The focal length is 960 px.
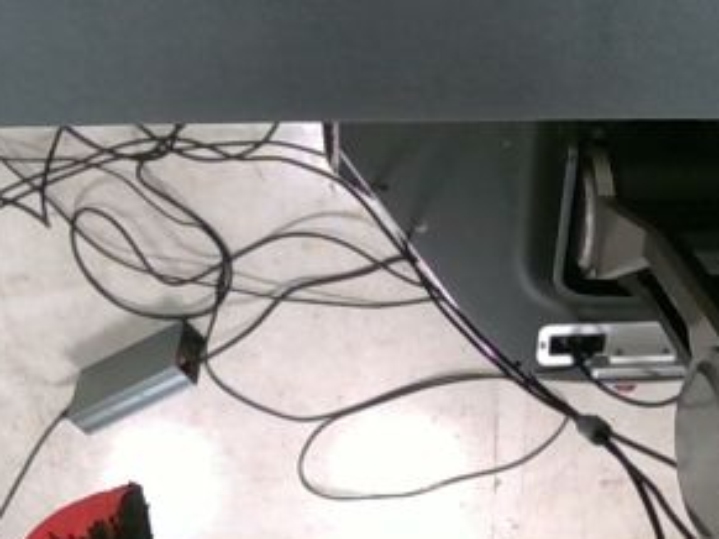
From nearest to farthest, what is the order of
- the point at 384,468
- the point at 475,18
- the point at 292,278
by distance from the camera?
the point at 475,18 → the point at 292,278 → the point at 384,468

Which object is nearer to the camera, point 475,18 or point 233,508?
point 475,18

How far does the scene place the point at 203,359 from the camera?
1.464m

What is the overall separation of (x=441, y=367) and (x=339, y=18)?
1.319 metres

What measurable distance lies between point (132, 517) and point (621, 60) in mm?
152

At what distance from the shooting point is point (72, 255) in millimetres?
1367

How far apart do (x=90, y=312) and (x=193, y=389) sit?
21.0 cm

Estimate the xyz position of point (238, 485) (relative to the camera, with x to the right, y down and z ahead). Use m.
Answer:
(-0.210, 0.378, 1.672)

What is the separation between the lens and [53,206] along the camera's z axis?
131.5 centimetres

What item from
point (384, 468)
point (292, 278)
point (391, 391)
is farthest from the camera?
point (384, 468)

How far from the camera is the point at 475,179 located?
0.902 metres

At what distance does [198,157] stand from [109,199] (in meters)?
0.142

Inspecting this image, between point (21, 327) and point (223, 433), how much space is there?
0.364 meters

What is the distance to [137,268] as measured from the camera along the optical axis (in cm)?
138.1

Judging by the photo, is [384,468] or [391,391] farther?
[384,468]

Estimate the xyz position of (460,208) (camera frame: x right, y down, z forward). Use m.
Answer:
(0.097, -0.057, 0.920)

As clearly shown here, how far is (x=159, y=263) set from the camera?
4.515 feet

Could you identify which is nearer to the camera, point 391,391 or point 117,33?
point 117,33

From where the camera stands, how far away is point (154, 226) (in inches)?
52.61

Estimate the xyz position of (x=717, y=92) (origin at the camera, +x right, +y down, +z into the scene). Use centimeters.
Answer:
(7.9, -3.9, 21.0)

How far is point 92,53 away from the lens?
203 mm

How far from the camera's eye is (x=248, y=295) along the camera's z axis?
141.2cm

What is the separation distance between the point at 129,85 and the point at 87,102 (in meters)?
0.010
